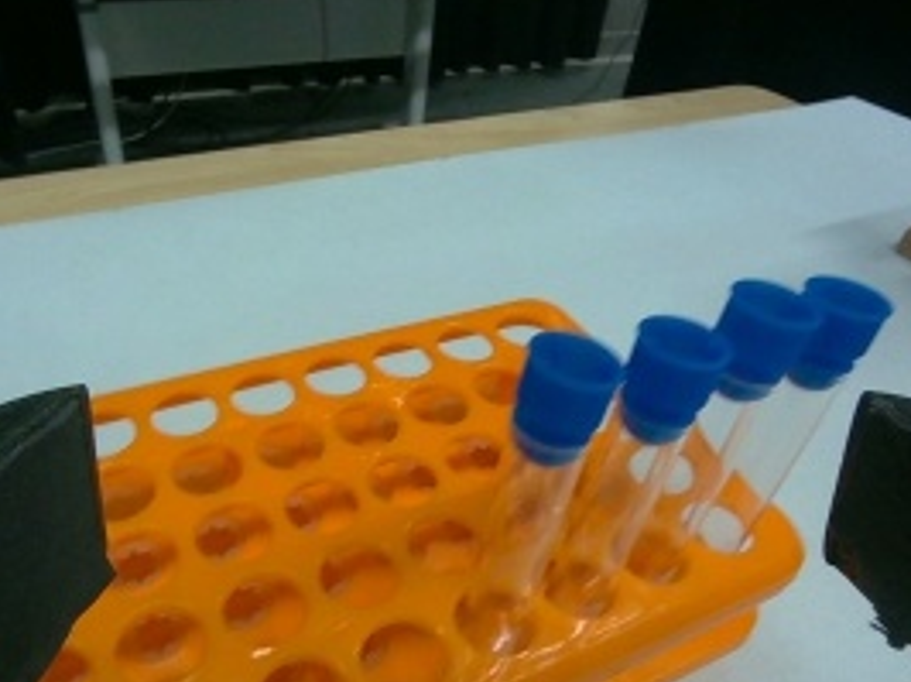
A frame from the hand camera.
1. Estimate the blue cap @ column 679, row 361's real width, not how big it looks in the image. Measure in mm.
14
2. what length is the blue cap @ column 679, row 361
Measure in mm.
23
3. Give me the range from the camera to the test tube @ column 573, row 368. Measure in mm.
121
